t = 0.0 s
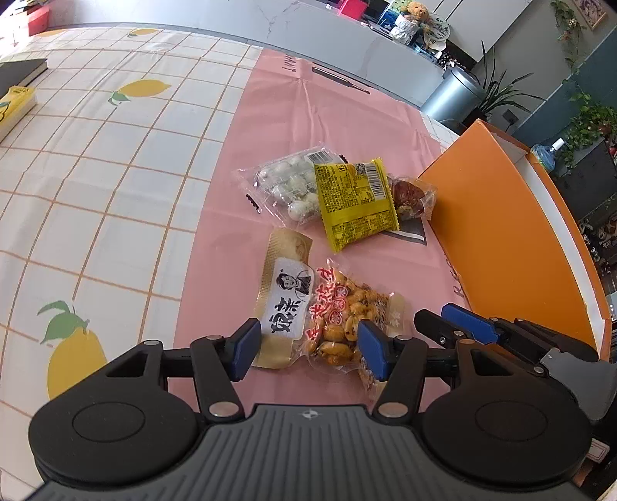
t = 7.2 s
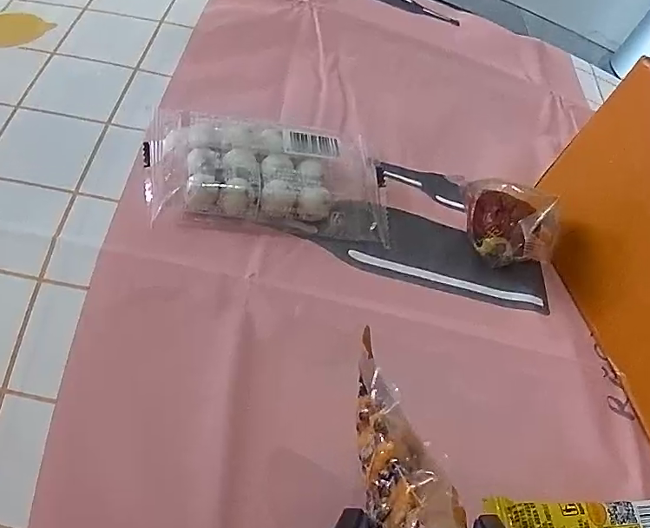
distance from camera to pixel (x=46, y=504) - 18.6 centimetres
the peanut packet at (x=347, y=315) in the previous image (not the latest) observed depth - 17.3 centimetres
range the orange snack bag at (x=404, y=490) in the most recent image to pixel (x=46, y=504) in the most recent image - 12.1 centimetres
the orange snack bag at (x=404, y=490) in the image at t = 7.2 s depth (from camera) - 14.1 centimetres
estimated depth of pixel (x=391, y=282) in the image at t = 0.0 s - 23.3 centimetres
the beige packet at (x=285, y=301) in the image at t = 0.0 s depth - 17.5 centimetres
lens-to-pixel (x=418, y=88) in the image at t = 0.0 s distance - 145.9 centimetres
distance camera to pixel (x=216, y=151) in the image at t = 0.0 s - 22.4 centimetres
